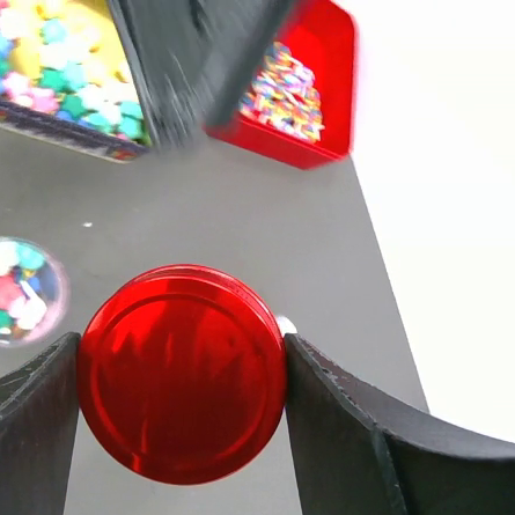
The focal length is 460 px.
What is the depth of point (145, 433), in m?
0.133
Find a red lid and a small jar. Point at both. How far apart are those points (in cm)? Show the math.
Red lid: pixel (182, 375), depth ≈ 13.1 cm
Small jar: pixel (0, 288), depth ≈ 28.8 cm
Gap in the image plane ≈ 12.3 cm
Depth gap = 28.8 - 13.1 = 15.7 cm
Total distance = √(gap in the image plane² + depth gap²) = √(12.3² + 15.7²) = 19.9 cm
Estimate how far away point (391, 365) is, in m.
0.676
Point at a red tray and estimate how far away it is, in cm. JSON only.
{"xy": [321, 34], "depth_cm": 57.7}
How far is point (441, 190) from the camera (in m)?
0.567
